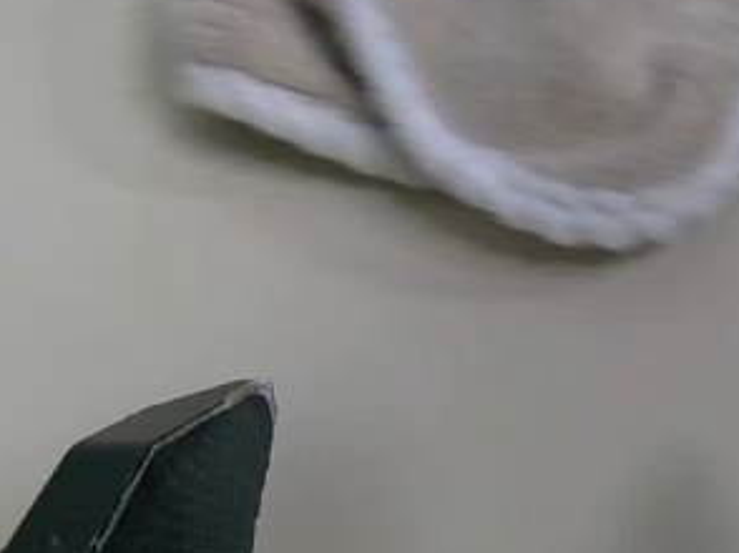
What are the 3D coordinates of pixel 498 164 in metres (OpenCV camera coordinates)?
(0.023, -0.020, 0.176)

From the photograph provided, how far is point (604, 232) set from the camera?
0.540 ft

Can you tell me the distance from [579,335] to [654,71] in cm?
6.0

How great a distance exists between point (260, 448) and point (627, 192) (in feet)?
0.310

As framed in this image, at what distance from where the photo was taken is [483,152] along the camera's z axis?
0.178 metres

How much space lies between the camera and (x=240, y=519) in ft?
0.303

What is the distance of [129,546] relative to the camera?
70mm

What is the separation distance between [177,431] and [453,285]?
91 mm

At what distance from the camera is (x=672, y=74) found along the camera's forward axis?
18.5cm

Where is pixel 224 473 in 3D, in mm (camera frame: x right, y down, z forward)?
(-13, 18, 90)

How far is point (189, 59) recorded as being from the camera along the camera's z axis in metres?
0.194

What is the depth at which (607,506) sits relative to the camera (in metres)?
0.137

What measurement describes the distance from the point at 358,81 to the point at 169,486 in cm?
12.7

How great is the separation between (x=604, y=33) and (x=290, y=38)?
60 mm

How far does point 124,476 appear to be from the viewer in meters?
0.074

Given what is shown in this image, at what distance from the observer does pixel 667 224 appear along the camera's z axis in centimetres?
16.4

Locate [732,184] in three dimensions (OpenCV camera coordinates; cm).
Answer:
(6.3, -1.6, 16.8)
